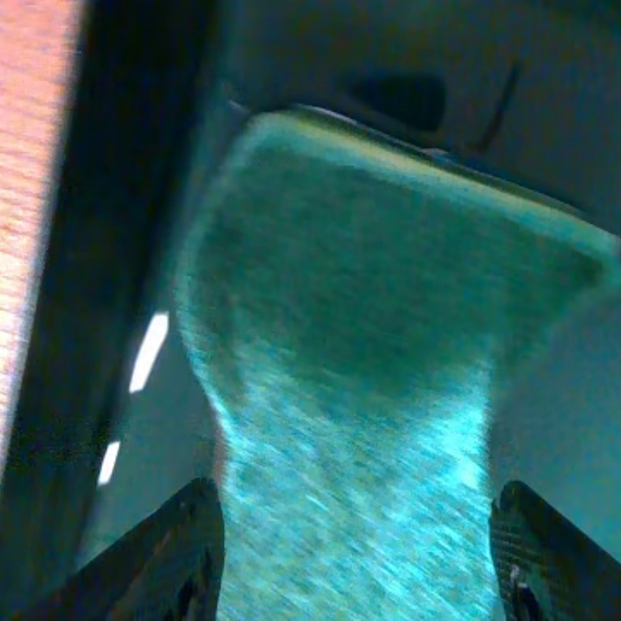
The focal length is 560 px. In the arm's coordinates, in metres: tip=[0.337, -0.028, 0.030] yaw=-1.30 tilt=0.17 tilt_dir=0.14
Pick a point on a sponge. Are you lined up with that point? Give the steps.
Sponge: pixel (385, 275)
Spot straight below the gripper: (352, 476)
Gap right in the image ≈ 0.005 m
Gap up in the image ≈ 0.039 m
Image right, in the arm's axes = (cos(yaw), sin(yaw)) = (cos(-1.30), sin(-1.30)) = (0.267, -0.964)
Image up, in the arm's axes = (-sin(yaw), cos(yaw)) = (0.964, 0.267)
Move = gap right × image right + gap up × image up = 0.005 × (0.267, -0.964) + 0.039 × (0.964, 0.267) = (0.039, 0.006) m
Goal = tip + move = (0.337, -0.028) + (0.039, 0.006) = (0.376, -0.022) m
Length of the move = √(0.039² + 0.006²) = 0.039 m
Lined up (within 0.02 m)? 0.039 ≥ 0.02, so no
